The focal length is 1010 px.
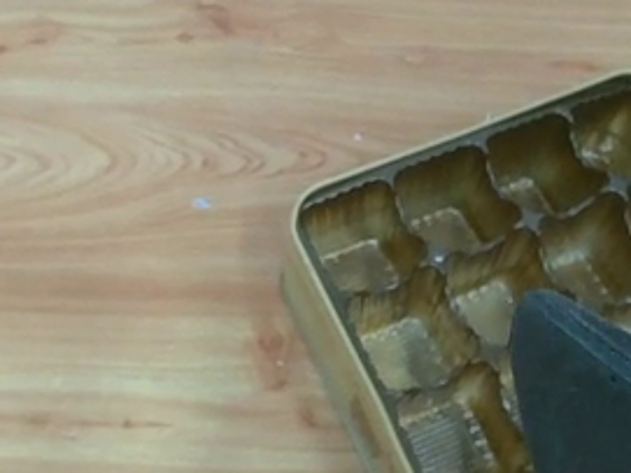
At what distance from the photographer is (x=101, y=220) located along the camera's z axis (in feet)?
1.51

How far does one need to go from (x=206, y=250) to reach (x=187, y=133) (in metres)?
0.06

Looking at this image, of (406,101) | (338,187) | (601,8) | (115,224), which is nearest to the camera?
(338,187)

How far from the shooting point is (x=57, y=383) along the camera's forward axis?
0.43 metres

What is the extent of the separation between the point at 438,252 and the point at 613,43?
0.17 metres

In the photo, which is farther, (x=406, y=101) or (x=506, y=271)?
(x=406, y=101)

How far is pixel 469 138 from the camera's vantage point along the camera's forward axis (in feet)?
1.40

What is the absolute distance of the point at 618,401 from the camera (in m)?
0.11

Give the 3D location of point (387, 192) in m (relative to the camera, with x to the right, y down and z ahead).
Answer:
(0.029, -0.019, 0.422)

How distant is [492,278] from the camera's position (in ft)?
1.42

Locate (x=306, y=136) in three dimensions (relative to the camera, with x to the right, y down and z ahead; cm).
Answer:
(-0.6, -4.9, 48.8)

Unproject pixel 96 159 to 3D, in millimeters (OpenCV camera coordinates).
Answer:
(-106, -37, 474)

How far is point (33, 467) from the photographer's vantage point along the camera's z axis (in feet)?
1.35

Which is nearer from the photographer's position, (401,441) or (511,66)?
(401,441)

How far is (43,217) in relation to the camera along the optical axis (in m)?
0.46

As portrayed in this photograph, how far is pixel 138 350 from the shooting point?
437 mm

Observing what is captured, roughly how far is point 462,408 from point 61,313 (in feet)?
0.58

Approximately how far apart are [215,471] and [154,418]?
0.112 feet

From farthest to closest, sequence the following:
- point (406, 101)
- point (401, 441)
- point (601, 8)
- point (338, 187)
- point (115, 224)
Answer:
point (601, 8)
point (406, 101)
point (115, 224)
point (338, 187)
point (401, 441)

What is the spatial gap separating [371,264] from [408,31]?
149 mm

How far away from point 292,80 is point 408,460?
209 millimetres

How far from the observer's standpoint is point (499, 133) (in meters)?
0.43
